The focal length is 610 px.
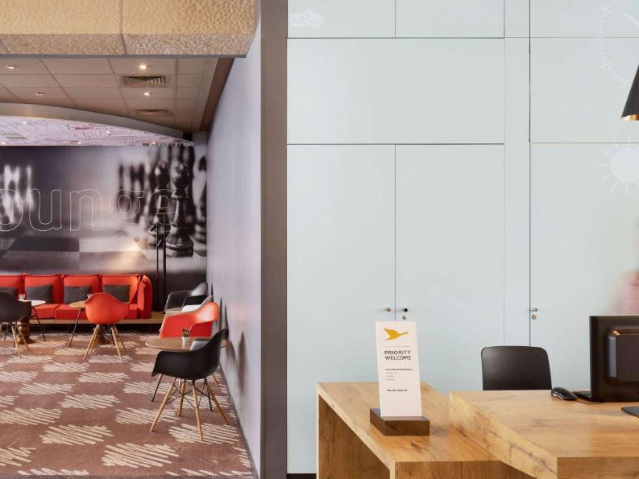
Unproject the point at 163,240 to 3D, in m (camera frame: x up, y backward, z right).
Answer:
(-0.01, -11.73, -3.00)

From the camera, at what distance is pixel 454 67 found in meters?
4.20

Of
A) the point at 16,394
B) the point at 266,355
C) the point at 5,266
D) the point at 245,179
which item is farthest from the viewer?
the point at 5,266

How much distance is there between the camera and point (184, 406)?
634 cm

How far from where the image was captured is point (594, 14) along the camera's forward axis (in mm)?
4249

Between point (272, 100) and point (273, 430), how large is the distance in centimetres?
223

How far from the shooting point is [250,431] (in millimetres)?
4857

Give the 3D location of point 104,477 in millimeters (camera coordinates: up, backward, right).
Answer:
(-1694, -4376, -1530)

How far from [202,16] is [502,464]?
361 centimetres

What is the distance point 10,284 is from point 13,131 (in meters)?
3.00

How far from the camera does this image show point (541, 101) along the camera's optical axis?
425 centimetres

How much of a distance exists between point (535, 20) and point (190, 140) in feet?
27.0

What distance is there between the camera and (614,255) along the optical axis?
431cm

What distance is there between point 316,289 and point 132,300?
26.3 ft

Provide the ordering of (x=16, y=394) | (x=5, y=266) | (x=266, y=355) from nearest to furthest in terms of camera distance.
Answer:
(x=266, y=355) < (x=16, y=394) < (x=5, y=266)

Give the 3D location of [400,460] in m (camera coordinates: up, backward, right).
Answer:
(-0.87, -2.46, 0.32)

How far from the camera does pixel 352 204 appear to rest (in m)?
4.20

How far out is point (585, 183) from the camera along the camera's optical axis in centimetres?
430

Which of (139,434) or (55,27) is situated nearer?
(55,27)

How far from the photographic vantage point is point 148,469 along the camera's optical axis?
14.9 feet

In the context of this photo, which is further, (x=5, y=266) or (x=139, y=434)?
(x=5, y=266)

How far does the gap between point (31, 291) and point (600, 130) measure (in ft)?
33.5
